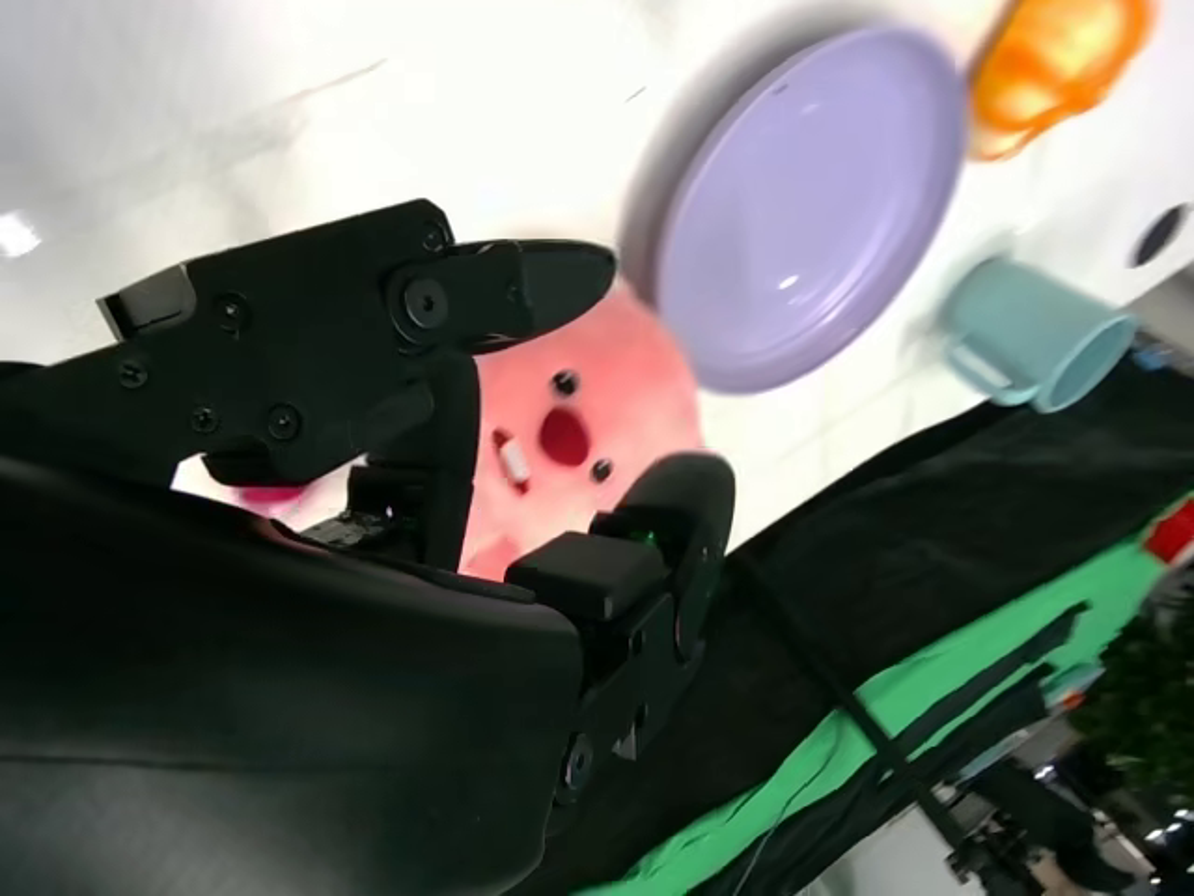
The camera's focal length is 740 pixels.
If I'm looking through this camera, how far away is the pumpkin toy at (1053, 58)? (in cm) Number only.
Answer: 36.2
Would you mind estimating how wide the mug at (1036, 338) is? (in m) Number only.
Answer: 0.118
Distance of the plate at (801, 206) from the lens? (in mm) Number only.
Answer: 387
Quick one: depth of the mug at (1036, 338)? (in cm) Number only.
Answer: 47.5
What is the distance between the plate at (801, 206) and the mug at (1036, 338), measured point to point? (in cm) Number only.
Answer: 20.5
